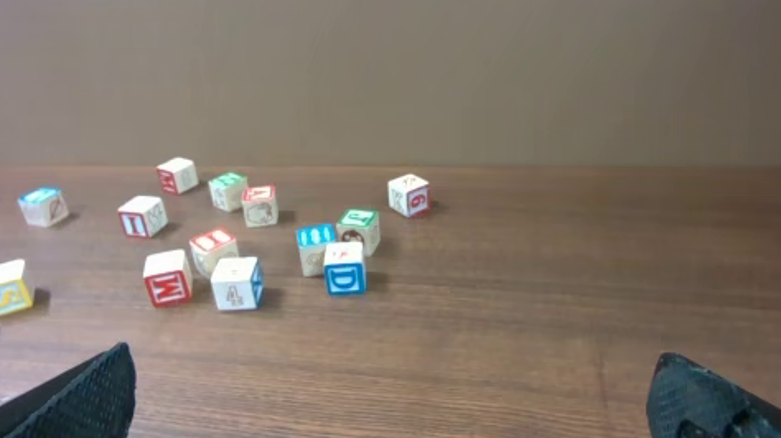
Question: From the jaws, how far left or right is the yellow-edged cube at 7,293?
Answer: 0.307m to the left to line up with the yellow-edged cube at 7,293.

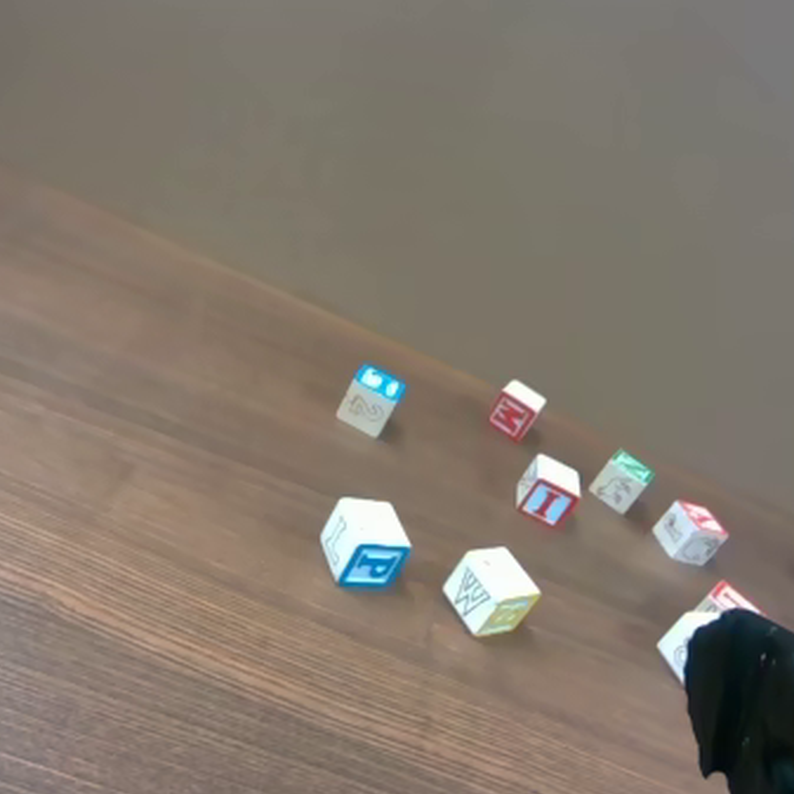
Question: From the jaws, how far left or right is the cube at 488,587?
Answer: 0.070m to the right to line up with the cube at 488,587.

